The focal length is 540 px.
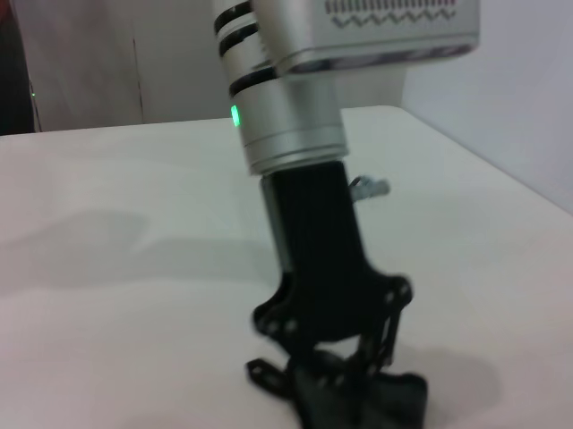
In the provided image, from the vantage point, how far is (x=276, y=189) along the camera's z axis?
0.28m

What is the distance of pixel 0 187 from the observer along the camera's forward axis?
1.832ft

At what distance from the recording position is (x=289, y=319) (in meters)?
0.27

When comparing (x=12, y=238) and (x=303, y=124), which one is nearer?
(x=303, y=124)

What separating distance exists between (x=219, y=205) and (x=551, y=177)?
1.203 ft

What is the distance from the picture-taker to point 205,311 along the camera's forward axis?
1.368 ft

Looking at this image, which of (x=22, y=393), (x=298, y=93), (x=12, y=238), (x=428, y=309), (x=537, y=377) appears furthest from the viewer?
(x=12, y=238)

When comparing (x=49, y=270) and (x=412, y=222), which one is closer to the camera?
(x=49, y=270)

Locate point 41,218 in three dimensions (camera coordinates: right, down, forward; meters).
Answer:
(-0.235, 0.002, 0.514)

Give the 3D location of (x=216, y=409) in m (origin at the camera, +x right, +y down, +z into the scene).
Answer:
(-0.047, 0.120, 0.338)

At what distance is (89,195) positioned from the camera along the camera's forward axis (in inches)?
21.95

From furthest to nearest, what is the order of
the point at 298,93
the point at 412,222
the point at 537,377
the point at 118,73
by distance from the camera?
the point at 118,73, the point at 412,222, the point at 537,377, the point at 298,93

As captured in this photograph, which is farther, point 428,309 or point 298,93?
point 428,309

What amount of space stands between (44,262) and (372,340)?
0.30 meters

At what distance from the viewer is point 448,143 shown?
0.74 meters

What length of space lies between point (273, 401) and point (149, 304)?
0.436 ft

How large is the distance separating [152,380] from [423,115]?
0.59 m

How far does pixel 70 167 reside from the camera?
0.60 meters

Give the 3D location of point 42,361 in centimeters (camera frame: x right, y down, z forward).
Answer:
(-16.7, 9.7, 36.6)

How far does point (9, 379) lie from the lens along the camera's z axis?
0.35m

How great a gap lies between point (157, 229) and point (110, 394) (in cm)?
19.5

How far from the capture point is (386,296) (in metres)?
0.28

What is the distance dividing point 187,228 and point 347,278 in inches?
10.66
